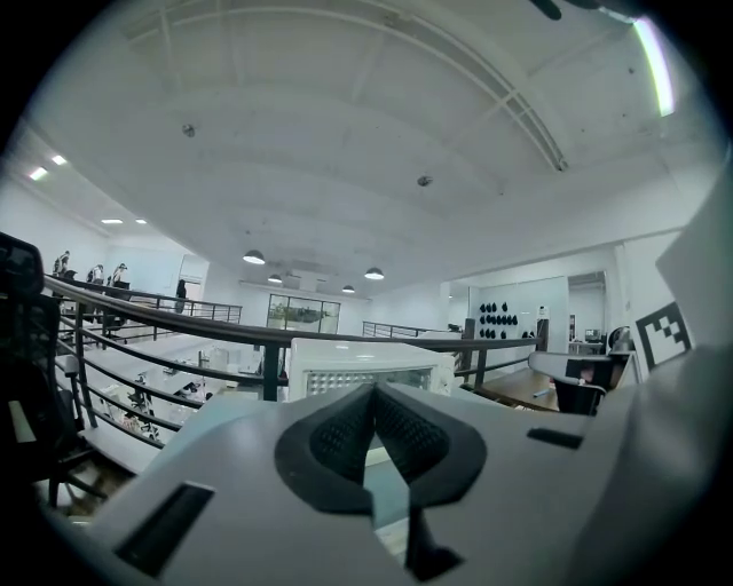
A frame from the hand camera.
> Judging from the image, how far is the oven at (x=361, y=367) from the spot at (x=277, y=220)? In metres, please. Reply in plain English.
Straight line: 4.43 metres.
> Distance of the oven at (x=361, y=367) from the lens? In metres, please. Reply in plain English.
I'd say 0.33 metres.
> From where this photo was taken, how far away is the spot at (x=288, y=223)? In metres, please. Reply in plain English.
The spot at (x=288, y=223) sits about 3.78 metres away.
> quick q: the spot at (x=447, y=247) under 2 metres from the cam? Write 1 for yes and 0 for no.
0
> need distance the spot at (x=447, y=247) to the spot at (x=526, y=230)
In metres, please. Reply in plain English.
My estimate is 1.70 metres.
> Does the spot at (x=301, y=421) appear deeper in the image than the spot at (x=515, y=183)? Write 1 for yes and 0 for no.
0
> From the camera's point of view, is the spot at (x=446, y=176) more than 6 metres away? Write 1 for yes and 0 for no.
0
> Guess how far the spot at (x=526, y=230) is from the lens. In metres, please. Reply in plain English.
2.09 metres or so.
